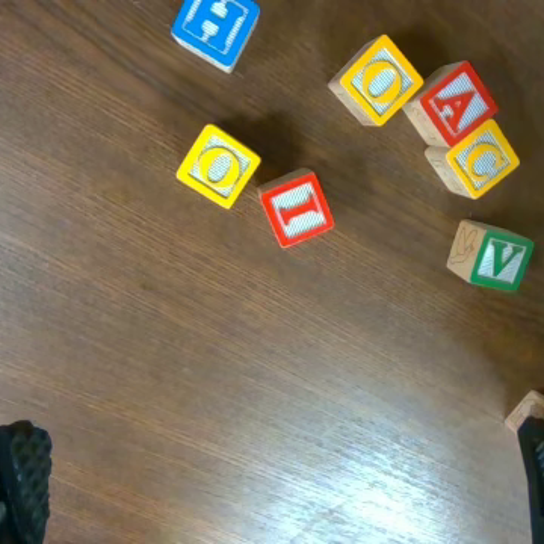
### If a robot asked for the item further right, in the camera's view, chose wrongly, which did it take, the green-faced cube near column 490, row 256 or the blue cube near column 215, row 24?
a: the blue cube
b: the green-faced cube
a

### If the blue cube near column 215, row 24 and the green-faced cube near column 490, row 256 were packed into a tray keeping their left-to-right order from the photo, which end would the blue cube near column 215, row 24 go in, left or right?
a: left
b: right
a

